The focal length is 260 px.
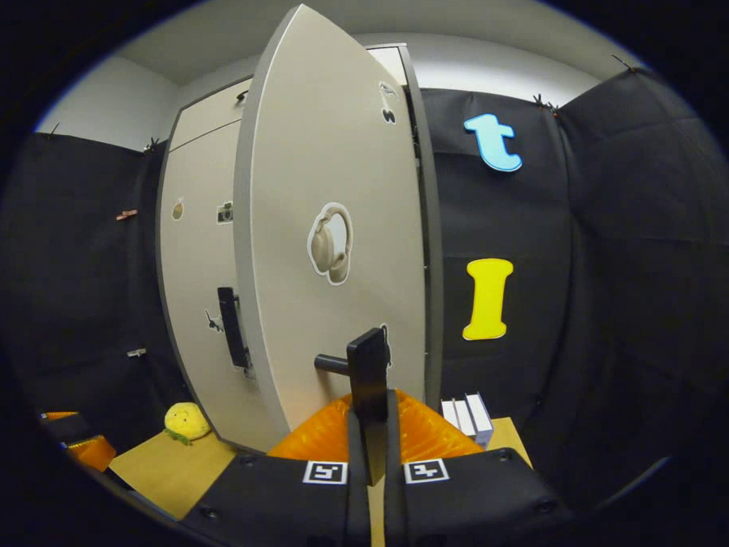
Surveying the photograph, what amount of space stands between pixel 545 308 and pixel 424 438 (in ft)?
2.843

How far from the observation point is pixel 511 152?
67.8 centimetres

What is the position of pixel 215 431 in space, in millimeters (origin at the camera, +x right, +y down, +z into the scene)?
(-372, 438, 437)

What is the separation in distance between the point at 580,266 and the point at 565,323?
235mm

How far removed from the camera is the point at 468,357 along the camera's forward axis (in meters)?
0.782

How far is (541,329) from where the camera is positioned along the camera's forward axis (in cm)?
72.0

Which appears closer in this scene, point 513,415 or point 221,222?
point 221,222

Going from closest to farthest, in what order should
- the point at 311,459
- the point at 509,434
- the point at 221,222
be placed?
the point at 311,459 → the point at 221,222 → the point at 509,434

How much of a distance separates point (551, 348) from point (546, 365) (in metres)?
0.084

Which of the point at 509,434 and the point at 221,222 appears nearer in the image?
the point at 221,222

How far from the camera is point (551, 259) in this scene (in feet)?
2.263

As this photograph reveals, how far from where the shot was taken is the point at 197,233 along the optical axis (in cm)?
37.3

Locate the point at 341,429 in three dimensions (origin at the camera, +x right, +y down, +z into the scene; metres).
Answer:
(-0.010, 0.076, 0.092)

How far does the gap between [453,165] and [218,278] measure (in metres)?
0.741

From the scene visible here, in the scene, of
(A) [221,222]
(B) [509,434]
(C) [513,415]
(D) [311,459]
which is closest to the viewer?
(D) [311,459]

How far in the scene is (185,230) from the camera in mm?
377

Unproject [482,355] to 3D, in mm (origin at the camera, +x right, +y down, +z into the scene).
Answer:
(404, 318, 773)

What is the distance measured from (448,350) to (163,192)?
935 millimetres

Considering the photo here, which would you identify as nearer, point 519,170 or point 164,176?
point 164,176

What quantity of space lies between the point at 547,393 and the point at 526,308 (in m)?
0.437

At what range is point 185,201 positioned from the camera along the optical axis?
0.371m

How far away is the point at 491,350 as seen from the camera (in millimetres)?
766

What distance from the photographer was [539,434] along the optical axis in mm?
670
